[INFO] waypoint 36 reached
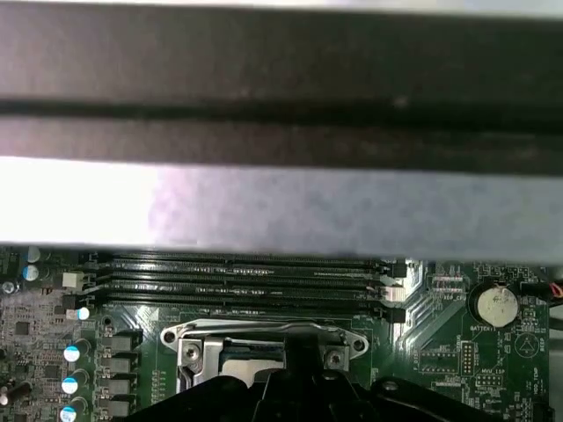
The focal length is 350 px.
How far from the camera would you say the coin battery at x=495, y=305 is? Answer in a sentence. The picture puts the coin battery at x=495, y=305 at a depth of 16.8 centimeters.
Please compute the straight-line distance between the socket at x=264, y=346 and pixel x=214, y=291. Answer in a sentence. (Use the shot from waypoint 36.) As the crow flies, the socket at x=264, y=346 to pixel x=214, y=291 is 3.6 centimeters.
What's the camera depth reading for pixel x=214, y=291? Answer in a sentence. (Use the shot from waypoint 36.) Looking through the camera, pixel x=214, y=291 is about 17.4 centimeters away.
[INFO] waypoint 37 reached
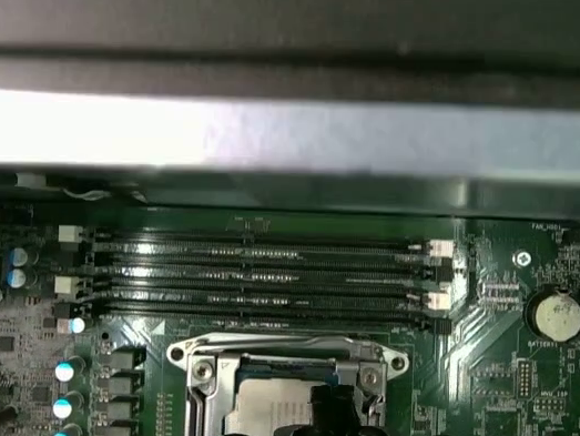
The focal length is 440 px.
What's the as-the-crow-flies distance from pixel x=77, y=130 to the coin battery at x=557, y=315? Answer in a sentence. Pixel x=77, y=130 and the coin battery at x=557, y=315 sit about 19.6 centimeters from each other.
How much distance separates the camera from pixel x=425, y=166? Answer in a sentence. The z-distance from the camera to pixel x=425, y=166 is 4.1 centimeters.
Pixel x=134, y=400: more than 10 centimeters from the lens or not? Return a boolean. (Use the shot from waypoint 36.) true
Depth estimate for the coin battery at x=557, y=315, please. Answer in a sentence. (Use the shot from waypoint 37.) Relative to the camera, the coin battery at x=557, y=315 sits at a depth of 17.8 centimeters.
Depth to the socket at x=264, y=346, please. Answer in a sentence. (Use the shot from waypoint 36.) The socket at x=264, y=346 appears at a camera distance of 16.9 centimeters.
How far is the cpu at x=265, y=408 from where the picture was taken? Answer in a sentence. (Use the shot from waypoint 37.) The camera's distance to the cpu at x=265, y=408 comes out to 17.8 centimeters.
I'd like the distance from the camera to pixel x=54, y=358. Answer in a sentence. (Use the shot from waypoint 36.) The z-distance from the camera to pixel x=54, y=358 is 17.4 centimeters.
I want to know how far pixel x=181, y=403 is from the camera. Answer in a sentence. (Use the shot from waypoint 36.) The camera depth at pixel x=181, y=403 is 9.5 centimeters.
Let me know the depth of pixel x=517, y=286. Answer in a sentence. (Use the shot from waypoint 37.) Pixel x=517, y=286 appears at a camera distance of 18.5 centimeters.
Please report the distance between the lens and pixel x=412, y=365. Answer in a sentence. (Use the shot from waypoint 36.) Measured from the camera, pixel x=412, y=365 is 17.3 centimeters away.
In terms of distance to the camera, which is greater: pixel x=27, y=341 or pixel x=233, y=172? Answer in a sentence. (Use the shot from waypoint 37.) Between pixel x=27, y=341 and pixel x=233, y=172, the object deeper in the scene is pixel x=27, y=341.
